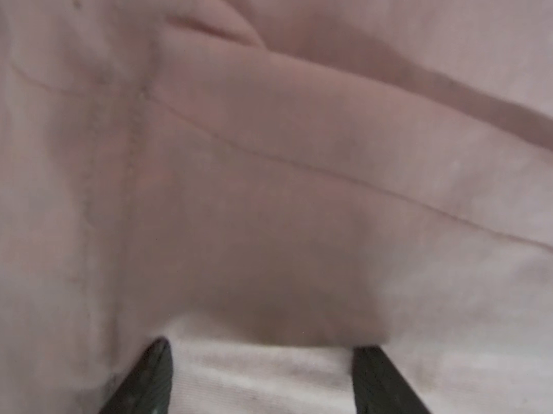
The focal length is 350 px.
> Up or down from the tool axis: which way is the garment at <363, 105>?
up
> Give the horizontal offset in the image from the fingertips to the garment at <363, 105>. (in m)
0.022 right
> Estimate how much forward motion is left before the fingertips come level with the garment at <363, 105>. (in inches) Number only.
0.3
